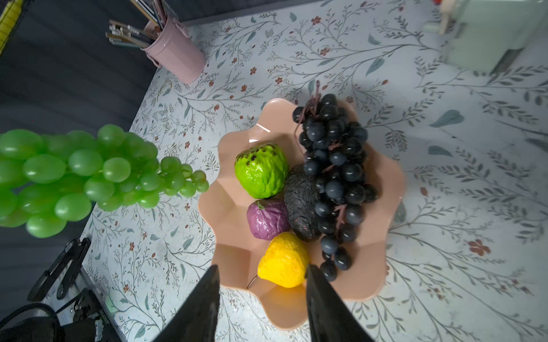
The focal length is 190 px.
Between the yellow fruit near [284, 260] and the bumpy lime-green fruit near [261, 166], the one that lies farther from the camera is the bumpy lime-green fruit.
